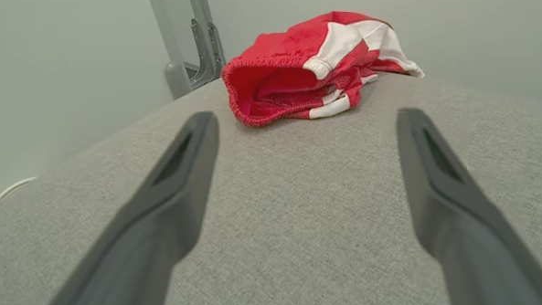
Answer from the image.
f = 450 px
Out of the red garment at column 304, row 72 and the spot at pixel column 50, row 138, which one is the farther away? (Use "missing" if it's out of view.)
That would be the spot at pixel column 50, row 138.
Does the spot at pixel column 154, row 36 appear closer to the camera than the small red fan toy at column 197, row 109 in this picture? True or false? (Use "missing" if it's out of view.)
missing
what depth is the spot at pixel column 321, row 184 at
(in centimeters)
Around 32.8 centimetres.
